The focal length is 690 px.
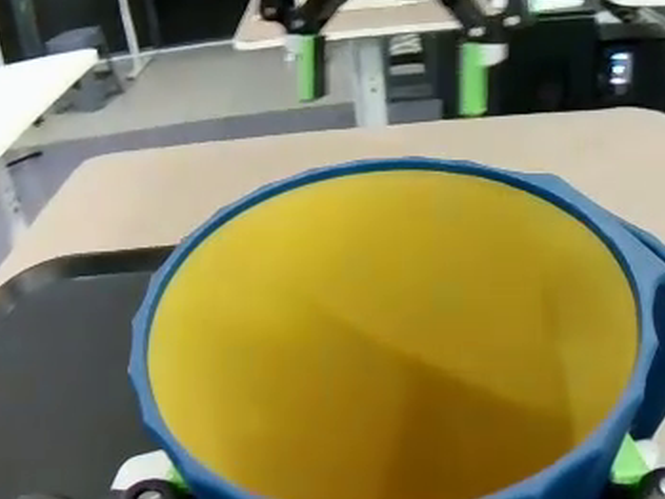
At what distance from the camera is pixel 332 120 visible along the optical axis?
9.464 ft

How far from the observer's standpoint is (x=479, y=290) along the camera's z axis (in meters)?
0.13

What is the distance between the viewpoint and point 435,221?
0.428ft

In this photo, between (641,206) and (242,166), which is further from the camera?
(242,166)

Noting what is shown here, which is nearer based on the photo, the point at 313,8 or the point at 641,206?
the point at 313,8

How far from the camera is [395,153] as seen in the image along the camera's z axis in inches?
23.89

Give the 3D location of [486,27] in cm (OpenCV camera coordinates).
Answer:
(7.7, -11.2, 33.1)

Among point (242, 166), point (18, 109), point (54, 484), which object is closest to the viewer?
point (54, 484)

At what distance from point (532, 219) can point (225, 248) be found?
2.15 inches

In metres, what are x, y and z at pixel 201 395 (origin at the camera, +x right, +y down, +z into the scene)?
(-0.023, 0.025, 0.116)

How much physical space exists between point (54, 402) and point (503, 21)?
0.33 m

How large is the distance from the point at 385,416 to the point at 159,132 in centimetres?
318.8

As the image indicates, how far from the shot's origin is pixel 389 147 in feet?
2.03

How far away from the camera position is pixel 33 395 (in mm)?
383

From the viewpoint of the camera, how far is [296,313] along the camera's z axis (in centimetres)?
13.6

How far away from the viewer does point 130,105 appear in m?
3.59

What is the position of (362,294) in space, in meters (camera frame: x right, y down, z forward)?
(0.006, 0.009, 0.140)

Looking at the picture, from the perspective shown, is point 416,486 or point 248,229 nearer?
point 248,229

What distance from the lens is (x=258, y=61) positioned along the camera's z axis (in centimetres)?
395.5

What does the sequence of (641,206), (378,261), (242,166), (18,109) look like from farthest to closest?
(18,109) → (242,166) → (641,206) → (378,261)

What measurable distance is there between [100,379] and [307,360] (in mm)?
287

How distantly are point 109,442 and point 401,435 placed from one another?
0.24 m

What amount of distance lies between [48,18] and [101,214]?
453.5cm
